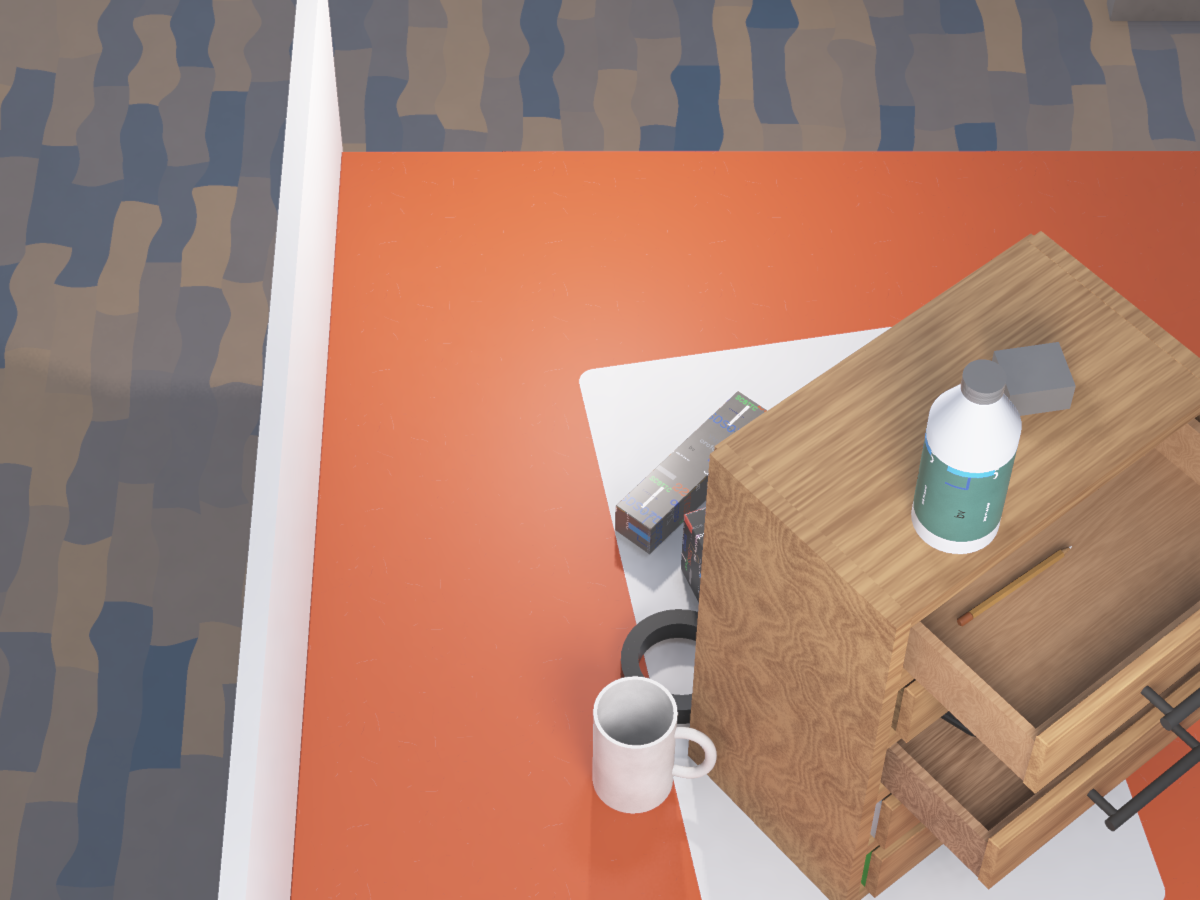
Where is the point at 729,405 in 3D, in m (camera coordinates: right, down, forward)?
(0.125, -0.043, 2.456)

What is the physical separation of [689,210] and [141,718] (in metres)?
0.904

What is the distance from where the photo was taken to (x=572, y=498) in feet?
8.001

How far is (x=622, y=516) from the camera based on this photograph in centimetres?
238.8

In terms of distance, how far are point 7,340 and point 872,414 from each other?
1.704 metres

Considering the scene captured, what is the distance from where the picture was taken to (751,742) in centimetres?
213.9

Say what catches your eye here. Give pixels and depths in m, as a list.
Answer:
- bottle (967,462): 1.776 m
- pencil (1012,586): 1.938 m

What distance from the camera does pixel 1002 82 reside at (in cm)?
363.6

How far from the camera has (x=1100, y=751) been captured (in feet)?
6.500

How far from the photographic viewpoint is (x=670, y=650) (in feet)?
7.661

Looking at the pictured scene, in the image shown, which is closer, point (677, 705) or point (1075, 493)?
point (1075, 493)

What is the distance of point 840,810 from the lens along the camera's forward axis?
6.782 feet

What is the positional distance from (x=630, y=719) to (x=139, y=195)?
5.011 ft

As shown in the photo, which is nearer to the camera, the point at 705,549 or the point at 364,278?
the point at 705,549

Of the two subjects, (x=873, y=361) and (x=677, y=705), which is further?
(x=677, y=705)

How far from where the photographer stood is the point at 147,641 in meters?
3.051

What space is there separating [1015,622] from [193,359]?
1642mm

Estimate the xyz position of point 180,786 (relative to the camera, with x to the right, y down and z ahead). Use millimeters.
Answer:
(-482, 386, 2932)
